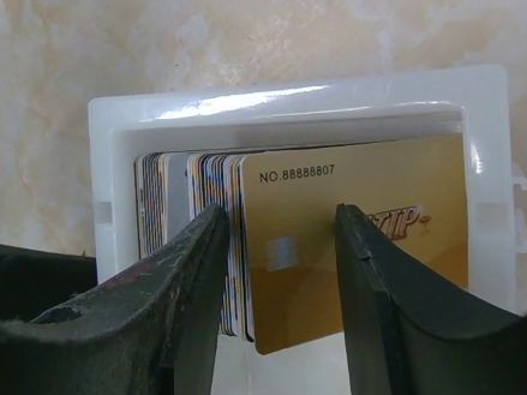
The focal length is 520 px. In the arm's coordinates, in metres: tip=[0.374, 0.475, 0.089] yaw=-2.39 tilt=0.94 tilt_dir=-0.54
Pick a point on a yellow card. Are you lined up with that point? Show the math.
Yellow card: pixel (397, 179)
Where the gripper would land if lowered vertically: (284, 213)
Offset right in the picture ≈ 0.031 m
Offset up in the picture ≈ 0.010 m
Picture right, in the arm's axes = (cos(yaw), sin(yaw)) = (cos(-2.39), sin(-2.39)) = (-0.731, -0.683)
Picture up, in the arm's axes = (-sin(yaw), cos(yaw)) = (0.683, -0.731)
Move = offset right · picture right + offset up · picture up = 0.031 · (-0.731, -0.683) + 0.010 · (0.683, -0.731) = (-0.016, -0.028) m
Target = tip + move = (0.374, 0.475) + (-0.016, -0.028) = (0.358, 0.447) m
Length of the move = √((-0.016)² + (-0.028)²) = 0.032 m
Lined up (within 0.02 m)? 0.032 ≥ 0.02, so no
